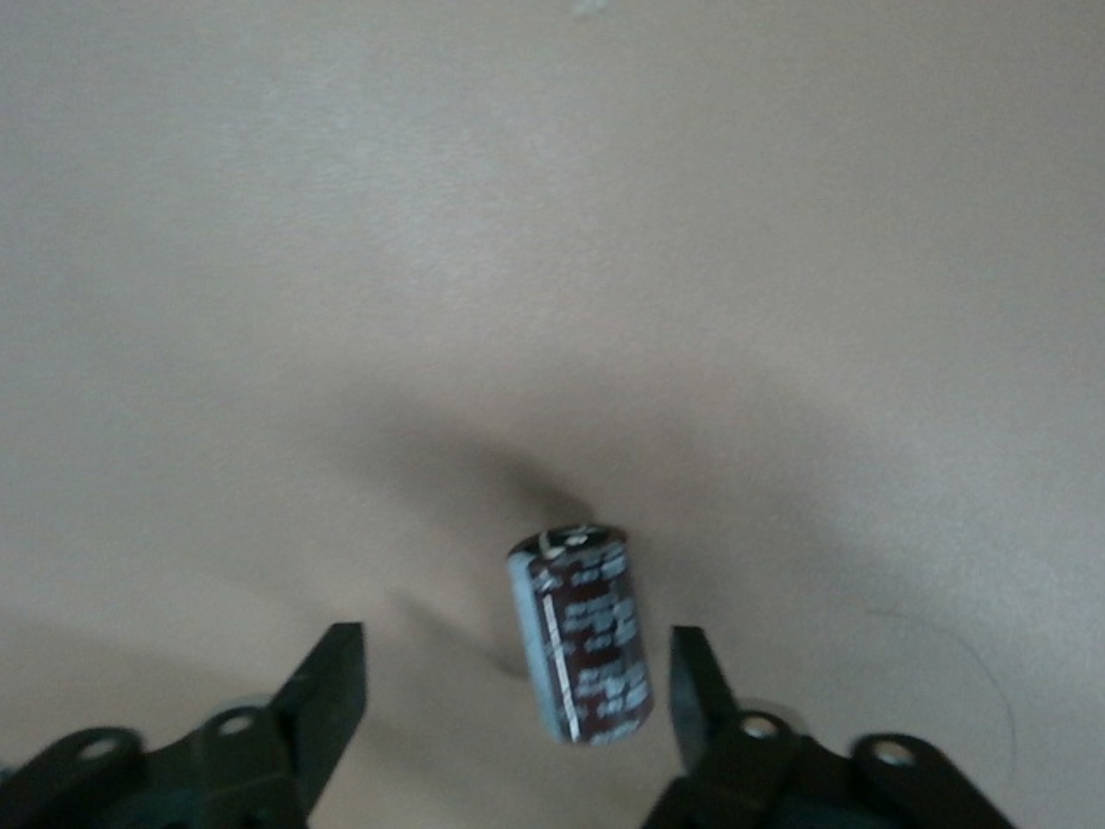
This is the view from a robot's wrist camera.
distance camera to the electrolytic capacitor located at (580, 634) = 0.158m
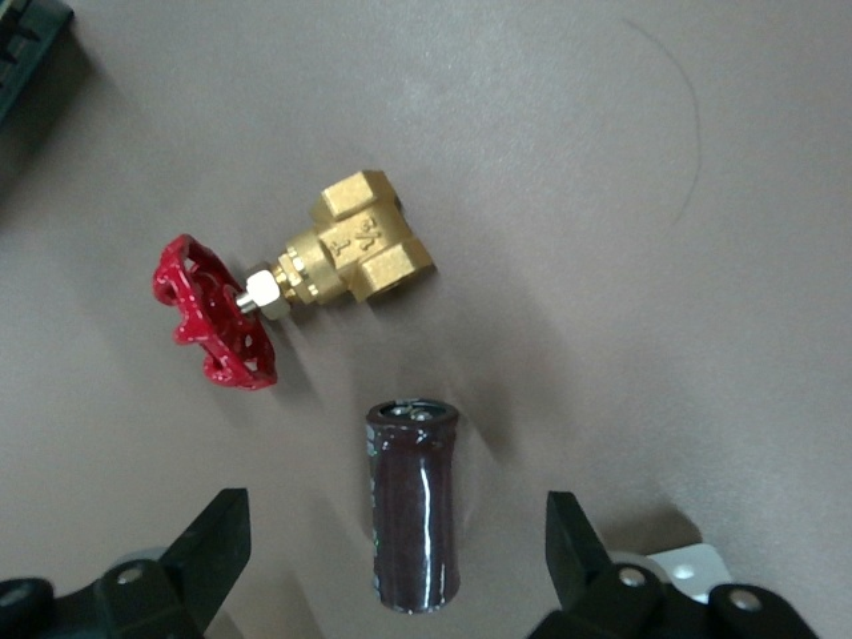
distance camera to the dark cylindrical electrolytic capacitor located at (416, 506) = 0.157m
